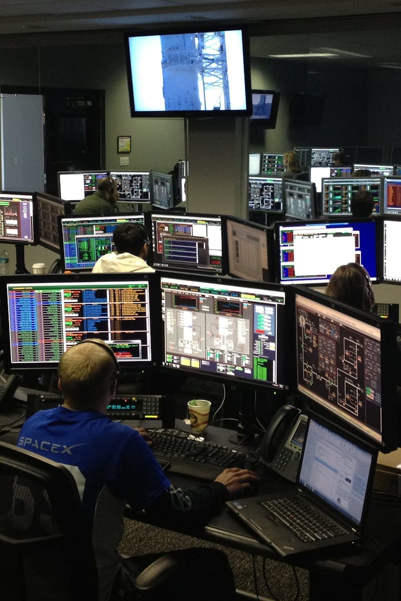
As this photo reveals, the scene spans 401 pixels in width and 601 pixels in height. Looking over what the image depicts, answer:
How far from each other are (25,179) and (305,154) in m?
3.83

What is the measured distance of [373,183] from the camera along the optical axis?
7.05 metres

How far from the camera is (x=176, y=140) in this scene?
1048 cm

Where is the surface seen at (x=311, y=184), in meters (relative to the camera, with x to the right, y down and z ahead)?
(0.94, -0.99, 6.72)

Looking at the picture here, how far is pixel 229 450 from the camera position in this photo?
251 centimetres

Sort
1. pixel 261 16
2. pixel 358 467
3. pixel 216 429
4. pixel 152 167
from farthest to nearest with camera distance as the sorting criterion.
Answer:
pixel 152 167 > pixel 261 16 > pixel 216 429 > pixel 358 467

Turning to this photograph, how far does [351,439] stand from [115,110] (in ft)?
27.3

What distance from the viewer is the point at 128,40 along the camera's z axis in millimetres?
5832

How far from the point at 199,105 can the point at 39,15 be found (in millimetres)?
1434

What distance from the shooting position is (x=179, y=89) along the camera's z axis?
5.71 m

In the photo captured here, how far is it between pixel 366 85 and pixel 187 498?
9.61 m

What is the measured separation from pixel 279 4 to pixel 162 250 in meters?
1.67

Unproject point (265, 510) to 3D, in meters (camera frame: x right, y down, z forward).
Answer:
(0.18, 0.57, 2.14)

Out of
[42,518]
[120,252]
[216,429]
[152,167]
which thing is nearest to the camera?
[42,518]

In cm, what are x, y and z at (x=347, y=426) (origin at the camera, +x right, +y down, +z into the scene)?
(40, 35, 218)

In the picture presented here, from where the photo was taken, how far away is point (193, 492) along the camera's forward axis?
6.93ft

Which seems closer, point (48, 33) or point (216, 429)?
point (216, 429)

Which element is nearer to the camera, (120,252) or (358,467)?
(358,467)

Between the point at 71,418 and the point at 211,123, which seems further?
the point at 211,123

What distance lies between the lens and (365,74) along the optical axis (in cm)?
1077

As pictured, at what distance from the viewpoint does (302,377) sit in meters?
2.45

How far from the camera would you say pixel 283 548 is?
1944 mm

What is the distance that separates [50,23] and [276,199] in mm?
2891
